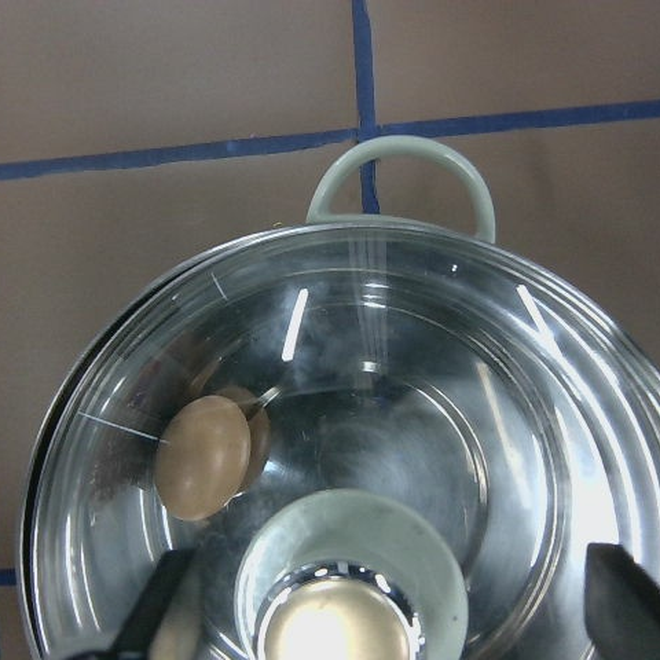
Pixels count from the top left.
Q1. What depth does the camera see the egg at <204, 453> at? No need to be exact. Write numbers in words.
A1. Twenty-nine centimetres

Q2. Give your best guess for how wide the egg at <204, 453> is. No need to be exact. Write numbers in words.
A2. Four centimetres

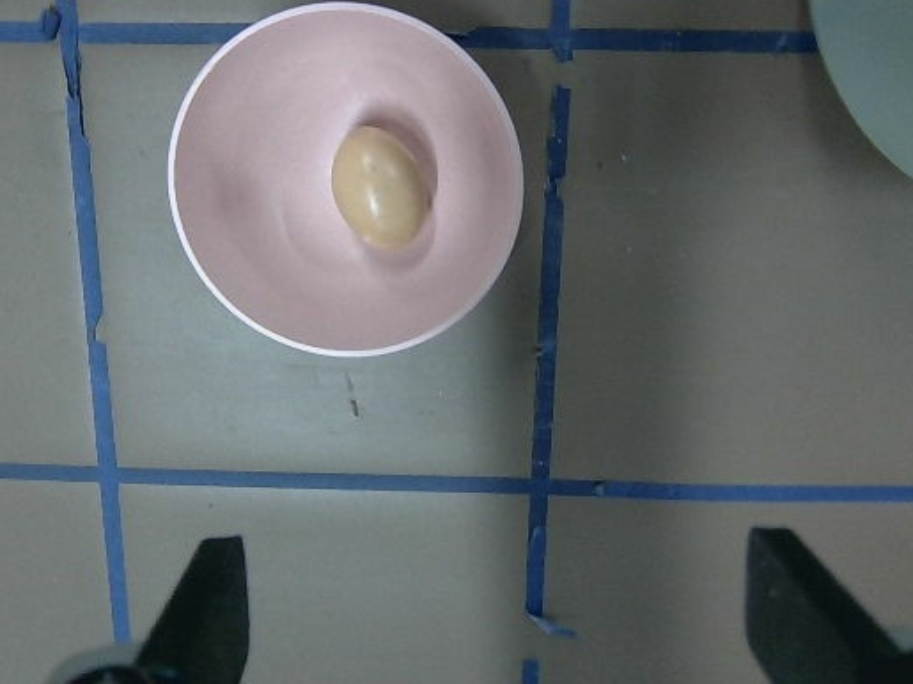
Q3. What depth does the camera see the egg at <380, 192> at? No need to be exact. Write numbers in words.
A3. Thirty-three centimetres

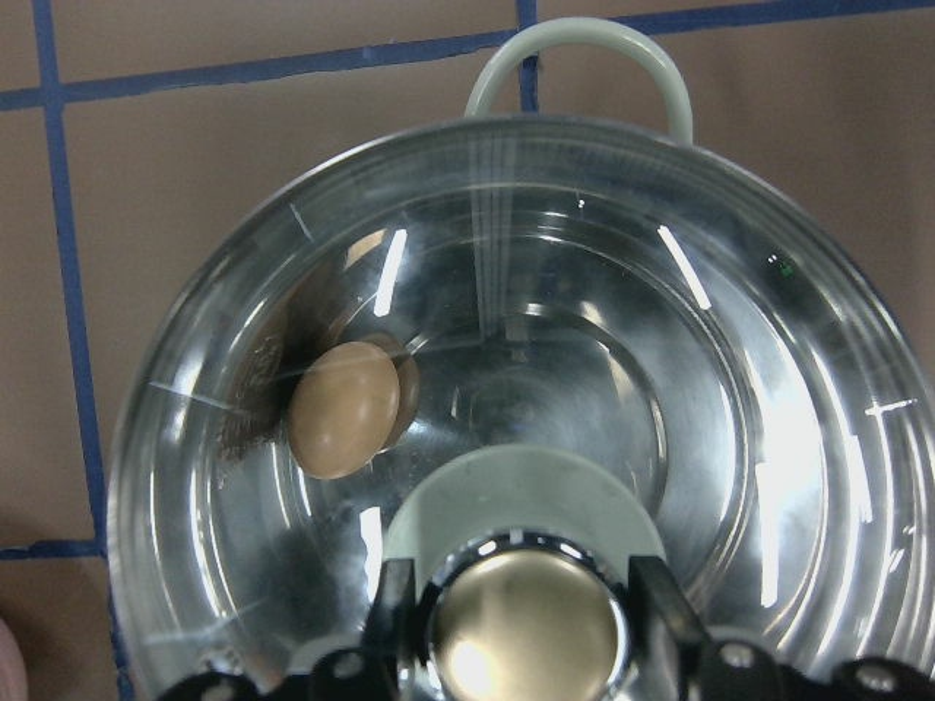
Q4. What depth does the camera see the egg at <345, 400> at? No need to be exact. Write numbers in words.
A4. Twenty-seven centimetres

